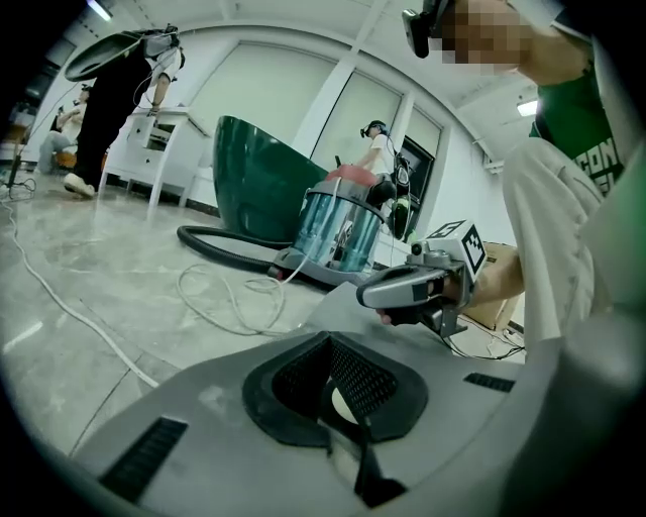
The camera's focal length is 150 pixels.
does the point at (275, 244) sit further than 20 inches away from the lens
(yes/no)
yes
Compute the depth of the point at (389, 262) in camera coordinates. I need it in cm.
~176.6 centimeters
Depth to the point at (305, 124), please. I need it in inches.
~49.2 inches
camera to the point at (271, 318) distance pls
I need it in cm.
~28.2 centimeters
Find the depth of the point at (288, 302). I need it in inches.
~14.6 inches
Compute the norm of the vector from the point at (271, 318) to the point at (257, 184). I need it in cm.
~73.3 centimeters
